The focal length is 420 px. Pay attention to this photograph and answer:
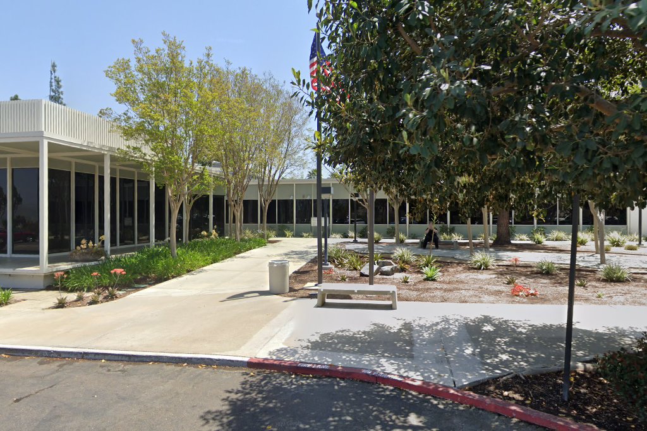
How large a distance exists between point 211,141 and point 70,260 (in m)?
5.84

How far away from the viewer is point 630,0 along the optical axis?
11.2 ft

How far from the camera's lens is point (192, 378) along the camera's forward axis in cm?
529

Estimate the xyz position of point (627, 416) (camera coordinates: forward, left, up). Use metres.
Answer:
(4.09, -2.95, -1.95)

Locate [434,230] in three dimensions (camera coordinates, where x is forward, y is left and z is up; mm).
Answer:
(17734, -4661, -651)

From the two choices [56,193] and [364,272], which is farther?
[56,193]

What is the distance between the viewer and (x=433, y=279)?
467 inches

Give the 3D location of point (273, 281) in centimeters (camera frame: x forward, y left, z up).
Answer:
(1016, 119, -159)

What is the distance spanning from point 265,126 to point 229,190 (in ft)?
12.1

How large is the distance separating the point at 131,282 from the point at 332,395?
27.4 feet

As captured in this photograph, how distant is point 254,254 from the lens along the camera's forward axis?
1850 centimetres

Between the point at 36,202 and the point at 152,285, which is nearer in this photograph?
the point at 152,285

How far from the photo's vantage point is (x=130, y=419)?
4168mm

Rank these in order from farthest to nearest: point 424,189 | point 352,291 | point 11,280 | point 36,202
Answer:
point 36,202
point 11,280
point 352,291
point 424,189

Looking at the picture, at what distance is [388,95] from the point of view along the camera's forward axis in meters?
5.18

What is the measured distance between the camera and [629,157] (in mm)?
3326

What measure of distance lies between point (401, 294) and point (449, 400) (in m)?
5.57

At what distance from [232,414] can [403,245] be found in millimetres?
18567

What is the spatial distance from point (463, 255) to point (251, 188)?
18091mm

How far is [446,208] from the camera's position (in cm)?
1316

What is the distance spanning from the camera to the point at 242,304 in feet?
29.7

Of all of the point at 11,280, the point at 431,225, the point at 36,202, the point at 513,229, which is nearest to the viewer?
the point at 11,280

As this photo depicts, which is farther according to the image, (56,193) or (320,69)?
(56,193)
